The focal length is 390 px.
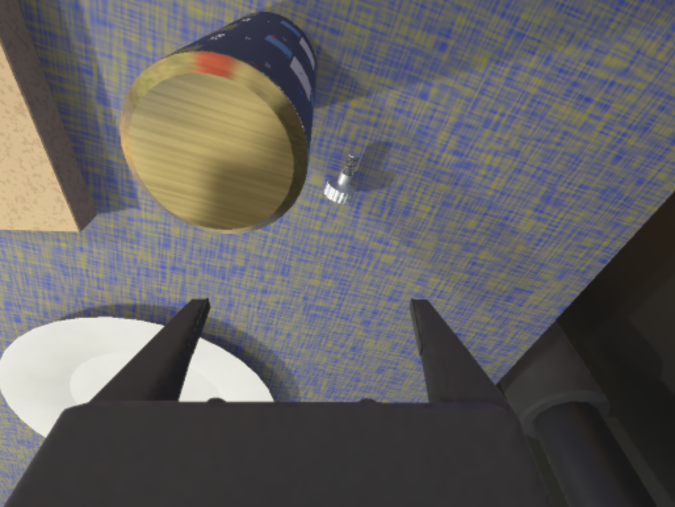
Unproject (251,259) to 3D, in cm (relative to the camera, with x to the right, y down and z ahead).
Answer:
(-6.6, 0.6, 29.3)

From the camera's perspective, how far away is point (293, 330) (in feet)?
1.11

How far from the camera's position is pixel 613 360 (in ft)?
1.53

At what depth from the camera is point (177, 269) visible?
0.976 feet

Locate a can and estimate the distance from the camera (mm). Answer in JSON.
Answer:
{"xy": [225, 125], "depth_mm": 104}

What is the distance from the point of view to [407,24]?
0.688ft

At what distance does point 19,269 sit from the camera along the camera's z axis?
29.4 centimetres

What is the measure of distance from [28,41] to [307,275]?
21.2 cm

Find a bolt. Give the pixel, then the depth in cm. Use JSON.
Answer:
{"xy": [340, 185], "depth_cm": 24.6}

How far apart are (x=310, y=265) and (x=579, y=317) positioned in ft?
1.40

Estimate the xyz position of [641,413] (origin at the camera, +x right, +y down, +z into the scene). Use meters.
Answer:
(0.331, 0.175, 0.418)

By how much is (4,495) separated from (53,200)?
0.54 meters

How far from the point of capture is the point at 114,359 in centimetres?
34.9

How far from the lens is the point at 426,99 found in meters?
0.23

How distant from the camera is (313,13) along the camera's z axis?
0.21 meters
